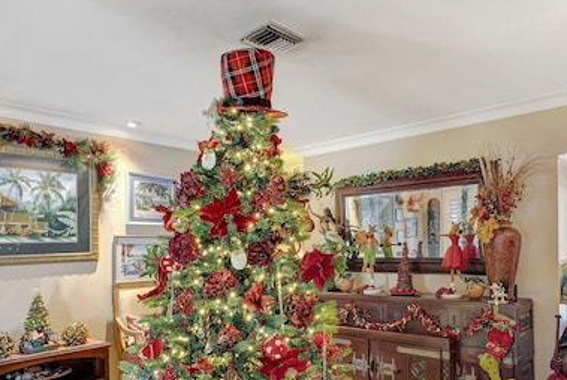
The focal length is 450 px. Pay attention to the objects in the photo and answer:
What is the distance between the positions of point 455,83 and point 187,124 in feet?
7.93

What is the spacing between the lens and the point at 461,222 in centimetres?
389

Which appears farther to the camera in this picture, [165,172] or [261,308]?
[165,172]

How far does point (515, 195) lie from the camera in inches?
140

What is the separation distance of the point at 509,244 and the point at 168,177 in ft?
11.0

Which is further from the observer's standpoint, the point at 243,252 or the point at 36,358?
the point at 36,358

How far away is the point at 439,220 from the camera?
13.3 ft

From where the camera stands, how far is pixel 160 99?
11.9ft

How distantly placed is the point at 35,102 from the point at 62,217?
96 cm

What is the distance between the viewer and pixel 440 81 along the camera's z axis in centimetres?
314

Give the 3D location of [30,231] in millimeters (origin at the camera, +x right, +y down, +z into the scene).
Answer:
(-2033, 353, 3876)

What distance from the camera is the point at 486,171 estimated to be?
370 centimetres

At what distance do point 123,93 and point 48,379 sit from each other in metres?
2.18

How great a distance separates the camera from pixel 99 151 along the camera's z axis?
4292 mm

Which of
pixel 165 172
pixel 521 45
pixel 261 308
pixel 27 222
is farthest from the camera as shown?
pixel 165 172

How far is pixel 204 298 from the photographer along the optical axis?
77.9 inches

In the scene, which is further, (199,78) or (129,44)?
(199,78)

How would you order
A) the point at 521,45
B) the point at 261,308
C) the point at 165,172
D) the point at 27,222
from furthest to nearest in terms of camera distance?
the point at 165,172 → the point at 27,222 → the point at 521,45 → the point at 261,308

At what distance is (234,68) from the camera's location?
2302 millimetres

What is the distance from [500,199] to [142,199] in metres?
3.30

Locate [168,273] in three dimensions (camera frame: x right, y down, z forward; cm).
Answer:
(-51, 38, 207)

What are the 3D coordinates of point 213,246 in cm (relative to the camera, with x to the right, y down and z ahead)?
(-31, 26, 204)

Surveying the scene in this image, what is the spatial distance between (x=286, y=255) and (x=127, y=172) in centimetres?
290
